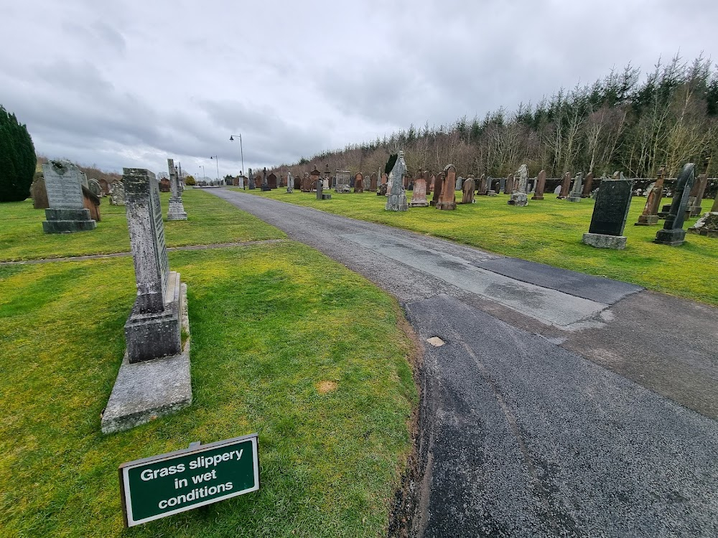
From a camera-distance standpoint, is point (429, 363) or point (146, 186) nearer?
point (146, 186)

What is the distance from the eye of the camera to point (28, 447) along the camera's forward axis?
217 cm

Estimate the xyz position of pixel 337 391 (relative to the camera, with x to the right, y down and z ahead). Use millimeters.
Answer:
(-203, 1135, 2838)

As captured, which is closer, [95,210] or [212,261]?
[212,261]

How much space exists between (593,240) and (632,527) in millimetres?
9381

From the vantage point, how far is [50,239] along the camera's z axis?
8.97m

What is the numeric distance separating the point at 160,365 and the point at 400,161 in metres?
15.2

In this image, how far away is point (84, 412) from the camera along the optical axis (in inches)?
98.0

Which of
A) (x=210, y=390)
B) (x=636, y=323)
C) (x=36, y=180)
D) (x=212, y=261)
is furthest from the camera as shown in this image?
(x=36, y=180)

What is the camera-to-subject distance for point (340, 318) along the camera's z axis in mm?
4285

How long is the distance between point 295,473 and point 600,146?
167 feet

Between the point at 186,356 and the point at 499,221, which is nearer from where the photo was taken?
the point at 186,356

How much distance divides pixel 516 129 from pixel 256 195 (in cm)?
3897

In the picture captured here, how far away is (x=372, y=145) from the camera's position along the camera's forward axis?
77188 millimetres

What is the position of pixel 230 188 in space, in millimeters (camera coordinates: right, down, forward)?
(-23267, -14583, 55250)

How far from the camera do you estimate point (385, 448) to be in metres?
2.29

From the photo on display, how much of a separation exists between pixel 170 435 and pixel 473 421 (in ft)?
7.98

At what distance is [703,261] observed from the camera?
757 cm

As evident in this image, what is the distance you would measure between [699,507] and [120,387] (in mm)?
4291

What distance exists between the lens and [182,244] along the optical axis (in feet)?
28.2

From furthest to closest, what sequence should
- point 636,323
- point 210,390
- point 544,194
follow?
point 544,194, point 636,323, point 210,390

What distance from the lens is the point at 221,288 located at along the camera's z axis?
5230 mm

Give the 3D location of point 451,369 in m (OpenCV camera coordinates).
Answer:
(1.03, 1.12, 3.39)
